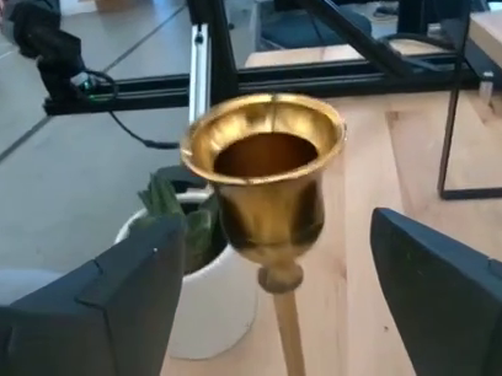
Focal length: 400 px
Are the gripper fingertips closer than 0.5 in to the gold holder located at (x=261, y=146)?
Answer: no
